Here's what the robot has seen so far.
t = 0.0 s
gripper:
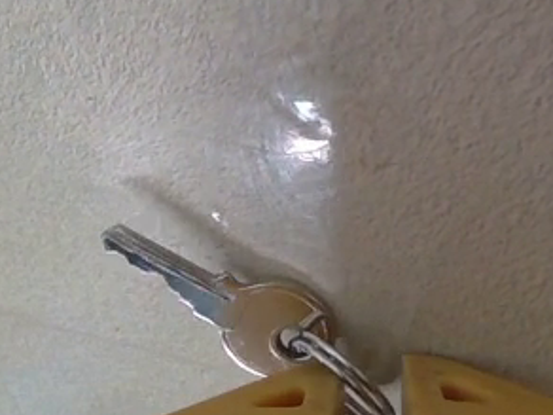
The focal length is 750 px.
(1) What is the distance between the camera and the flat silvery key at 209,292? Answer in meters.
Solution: Its depth is about 0.094 m.
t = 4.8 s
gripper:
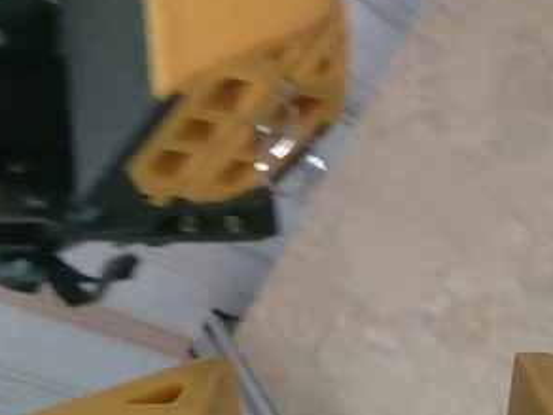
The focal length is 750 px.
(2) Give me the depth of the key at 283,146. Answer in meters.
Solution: 0.176 m.
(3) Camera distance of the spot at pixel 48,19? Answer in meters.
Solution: 0.192 m, roughly.
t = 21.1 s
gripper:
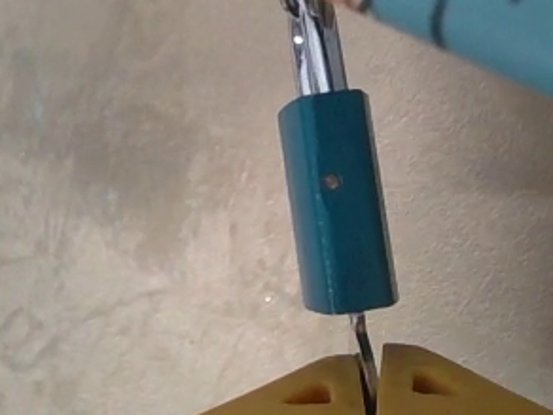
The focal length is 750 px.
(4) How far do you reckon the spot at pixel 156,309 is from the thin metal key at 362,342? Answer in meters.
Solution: Close to 0.113 m.
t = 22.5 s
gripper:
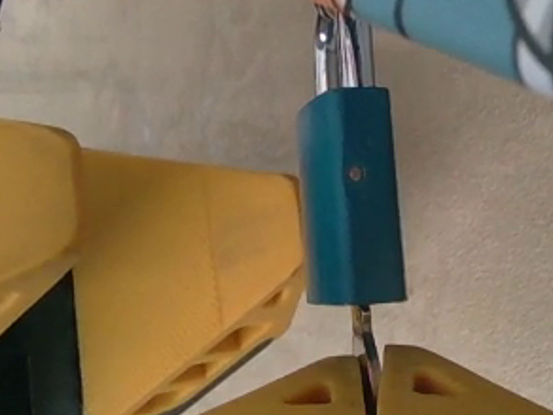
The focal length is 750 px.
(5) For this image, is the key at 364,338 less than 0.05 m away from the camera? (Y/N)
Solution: N
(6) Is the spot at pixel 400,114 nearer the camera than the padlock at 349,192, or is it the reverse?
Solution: The padlock at 349,192 is the nearer one.
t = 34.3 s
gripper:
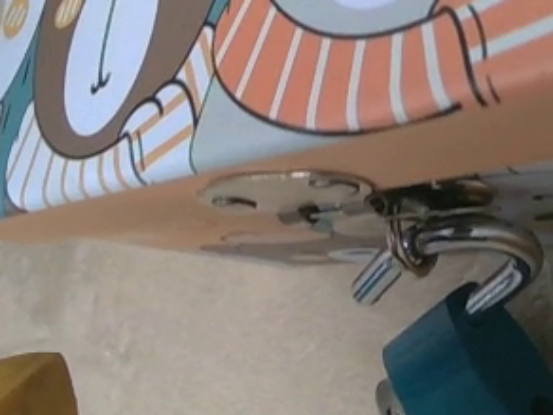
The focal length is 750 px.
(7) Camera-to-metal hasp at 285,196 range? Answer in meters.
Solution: Roughly 0.080 m.
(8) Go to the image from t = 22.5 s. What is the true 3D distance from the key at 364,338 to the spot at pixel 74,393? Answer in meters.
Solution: Best guess: 0.083 m.
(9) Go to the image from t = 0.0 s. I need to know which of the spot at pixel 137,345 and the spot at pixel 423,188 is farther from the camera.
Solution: That would be the spot at pixel 137,345.
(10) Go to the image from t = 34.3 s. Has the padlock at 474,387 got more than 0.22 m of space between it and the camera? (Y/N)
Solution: N
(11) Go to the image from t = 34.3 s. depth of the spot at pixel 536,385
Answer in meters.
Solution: Somewhere near 0.109 m.
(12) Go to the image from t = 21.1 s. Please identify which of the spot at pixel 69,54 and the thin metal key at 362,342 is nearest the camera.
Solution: The thin metal key at 362,342 is closer to the camera.
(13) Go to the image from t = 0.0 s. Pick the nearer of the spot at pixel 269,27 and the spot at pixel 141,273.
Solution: Should be the spot at pixel 269,27.
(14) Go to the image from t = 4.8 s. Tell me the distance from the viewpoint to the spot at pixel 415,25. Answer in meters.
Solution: The depth is 0.699 m.
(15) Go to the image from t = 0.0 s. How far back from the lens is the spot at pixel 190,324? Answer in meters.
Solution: Approximately 0.109 m.
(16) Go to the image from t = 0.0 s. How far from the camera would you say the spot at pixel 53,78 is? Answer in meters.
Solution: I'd estimate 0.087 m.
